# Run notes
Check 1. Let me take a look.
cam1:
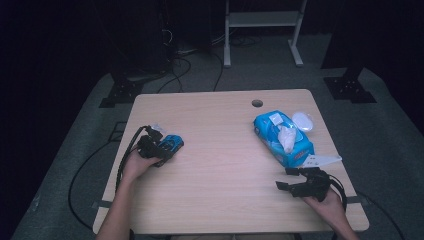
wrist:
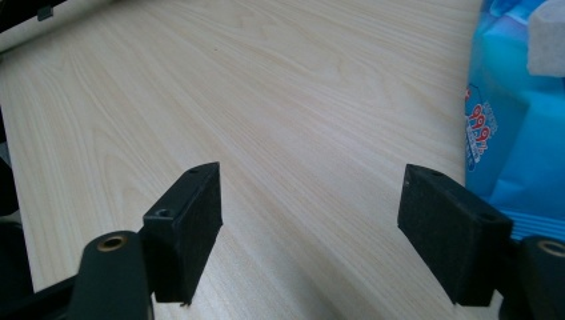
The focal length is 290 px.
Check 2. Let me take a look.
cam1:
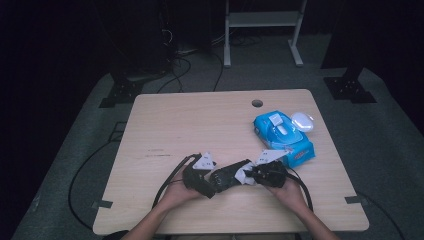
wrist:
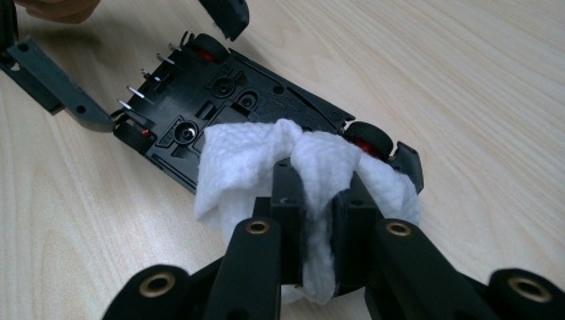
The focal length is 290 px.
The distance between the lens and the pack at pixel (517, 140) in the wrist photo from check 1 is 0.10 m.
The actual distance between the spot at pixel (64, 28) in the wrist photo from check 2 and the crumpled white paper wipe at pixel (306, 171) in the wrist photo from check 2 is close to 0.25 m.
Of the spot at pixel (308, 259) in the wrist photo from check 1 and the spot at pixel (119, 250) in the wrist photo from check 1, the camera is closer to the spot at pixel (119, 250) in the wrist photo from check 1.
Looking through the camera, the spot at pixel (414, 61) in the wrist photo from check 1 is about 0.21 m away.
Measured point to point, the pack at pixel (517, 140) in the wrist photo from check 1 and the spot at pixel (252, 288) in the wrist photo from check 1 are 0.13 m apart.
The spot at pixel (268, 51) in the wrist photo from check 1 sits 0.26 m from the camera.
